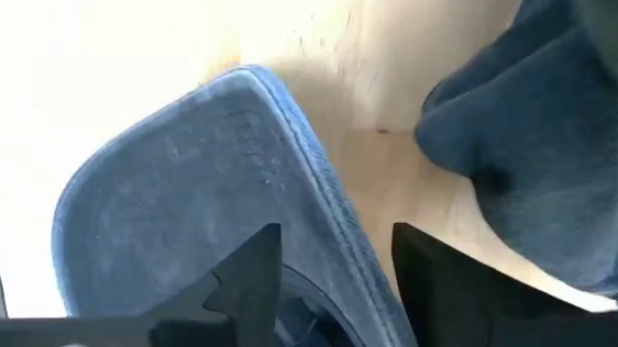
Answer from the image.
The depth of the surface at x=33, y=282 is 19.7 cm.
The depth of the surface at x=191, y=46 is 14.5 cm.
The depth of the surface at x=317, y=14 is 13.3 cm.
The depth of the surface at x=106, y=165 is 14.9 cm.
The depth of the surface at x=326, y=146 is 14.4 cm.
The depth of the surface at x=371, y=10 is 12.9 cm.
